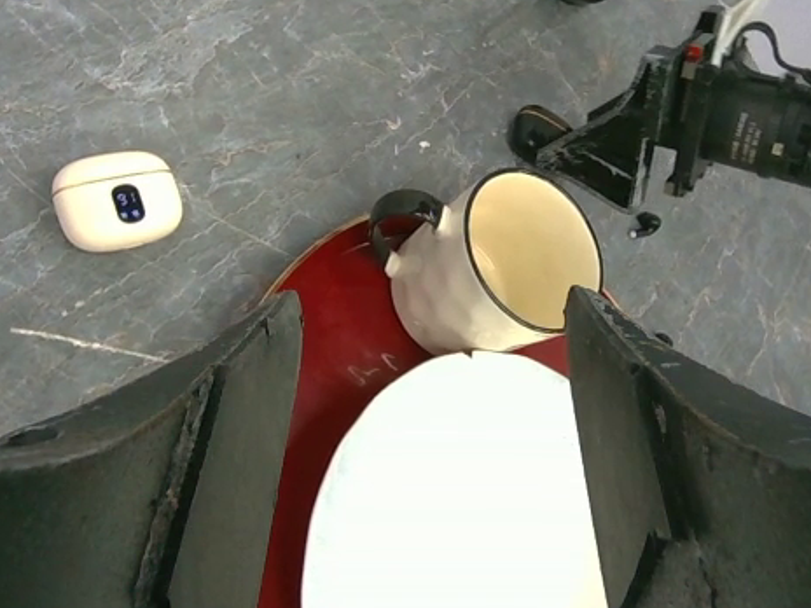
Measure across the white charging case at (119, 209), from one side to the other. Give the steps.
Real size: about 4.4 cm
Edges: (105, 154), (129, 247)
Size in the image = sqrt((129 - 105)^2 + (247 - 154)^2) = 96 px
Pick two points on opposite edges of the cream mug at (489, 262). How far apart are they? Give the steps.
Real size: about 11.3 cm
Edges: (393, 281), (597, 242)
Size in the image = sqrt((597 - 393)^2 + (281 - 242)^2) = 208 px
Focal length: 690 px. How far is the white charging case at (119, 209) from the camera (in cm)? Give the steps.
Depth = focal length * real size / size in the image = 690 * 4.4 / 96 = 31.6 cm
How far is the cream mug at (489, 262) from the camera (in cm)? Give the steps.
Depth = focal length * real size / size in the image = 690 * 11.3 / 208 = 37.5 cm
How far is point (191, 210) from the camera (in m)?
0.350
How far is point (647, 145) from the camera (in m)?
0.398
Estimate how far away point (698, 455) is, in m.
0.073
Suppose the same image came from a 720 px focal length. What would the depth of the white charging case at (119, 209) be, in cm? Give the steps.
Depth = focal length * real size / size in the image = 720 * 4.4 / 96 = 33.0 cm
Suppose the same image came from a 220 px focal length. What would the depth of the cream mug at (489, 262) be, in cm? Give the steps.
Depth = focal length * real size / size in the image = 220 * 11.3 / 208 = 12.0 cm
